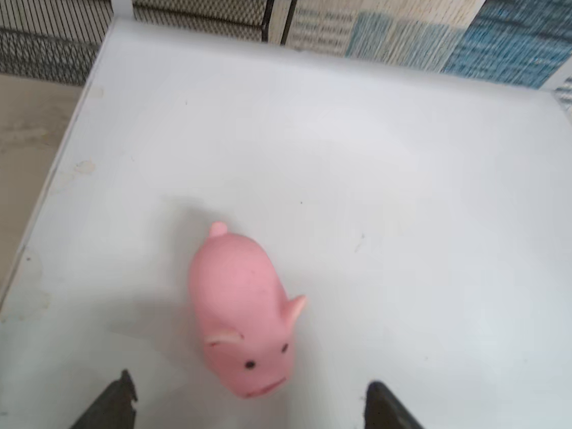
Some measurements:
Input: Is the pink pig's width under 0.6in?
Output: nope
Input: What would the pink pig measure tip to tip? Tell me briefly.
Output: The longest measurement of the pink pig is around 1.7in.
